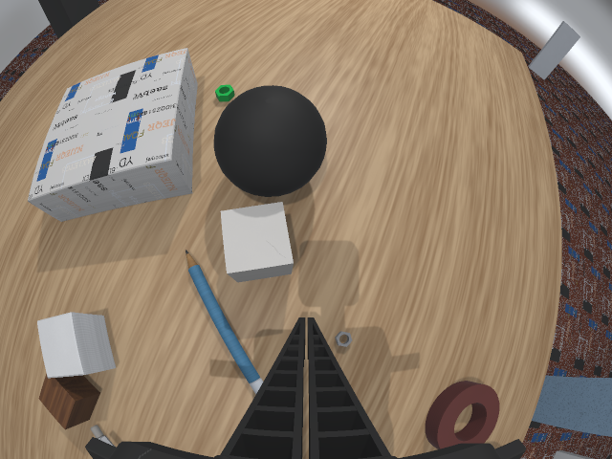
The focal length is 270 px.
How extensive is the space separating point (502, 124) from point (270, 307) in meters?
0.346

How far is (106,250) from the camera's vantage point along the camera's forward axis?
6.71 inches

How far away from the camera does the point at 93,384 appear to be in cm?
13.4

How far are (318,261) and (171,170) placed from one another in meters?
0.118

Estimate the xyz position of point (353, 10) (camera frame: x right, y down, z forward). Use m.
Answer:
(0.074, -0.341, 0.314)

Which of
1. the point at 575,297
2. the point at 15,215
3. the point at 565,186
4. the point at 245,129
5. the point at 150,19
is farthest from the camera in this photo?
the point at 565,186

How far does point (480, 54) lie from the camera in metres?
0.322

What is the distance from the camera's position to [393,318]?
0.175 meters

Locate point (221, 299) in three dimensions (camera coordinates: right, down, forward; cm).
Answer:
(-5.7, 4.7, 16.9)

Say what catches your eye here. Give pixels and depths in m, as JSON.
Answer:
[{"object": "ball", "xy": [270, 141], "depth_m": 0.134}, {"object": "cube", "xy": [256, 242], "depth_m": 0.146}, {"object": "pen", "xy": [223, 325], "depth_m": 0.156}, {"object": "nut", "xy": [348, 338], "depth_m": 0.165}]

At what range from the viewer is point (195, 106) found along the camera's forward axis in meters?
0.220

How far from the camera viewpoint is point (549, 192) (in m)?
0.235

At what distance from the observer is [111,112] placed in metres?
0.157

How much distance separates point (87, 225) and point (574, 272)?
2.032 metres

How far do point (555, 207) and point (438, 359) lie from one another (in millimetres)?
253

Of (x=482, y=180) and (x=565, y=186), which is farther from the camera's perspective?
(x=565, y=186)

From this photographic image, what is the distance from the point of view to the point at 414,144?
0.227 meters

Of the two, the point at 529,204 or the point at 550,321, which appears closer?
the point at 550,321
